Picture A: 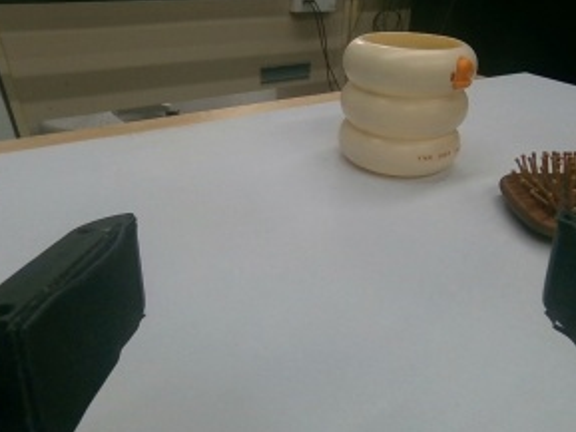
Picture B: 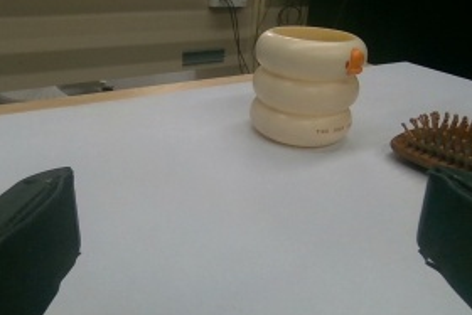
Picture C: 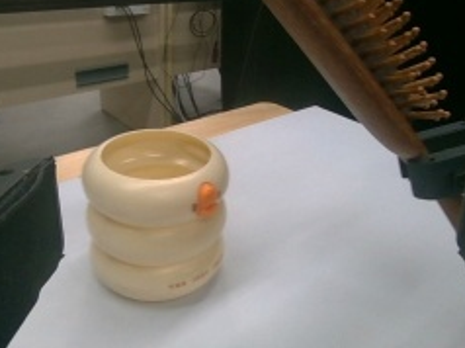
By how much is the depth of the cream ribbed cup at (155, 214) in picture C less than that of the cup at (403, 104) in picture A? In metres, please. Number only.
0.052

